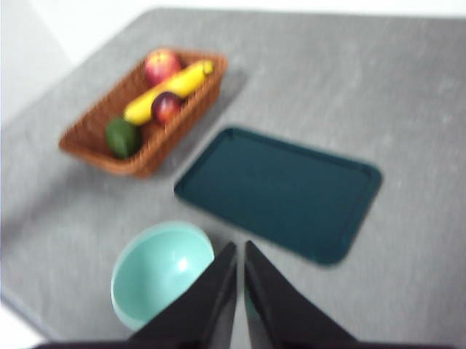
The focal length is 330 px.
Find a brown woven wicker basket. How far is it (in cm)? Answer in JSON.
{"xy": [83, 141], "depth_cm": 57.4}
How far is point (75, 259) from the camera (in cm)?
47.0
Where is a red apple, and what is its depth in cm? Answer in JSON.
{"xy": [162, 62], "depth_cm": 60.6}
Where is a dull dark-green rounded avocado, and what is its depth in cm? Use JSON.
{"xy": [121, 134], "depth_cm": 53.5}
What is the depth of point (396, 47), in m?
0.59
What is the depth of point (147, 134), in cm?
58.9
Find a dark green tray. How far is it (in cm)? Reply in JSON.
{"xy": [303, 198], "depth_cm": 44.0}
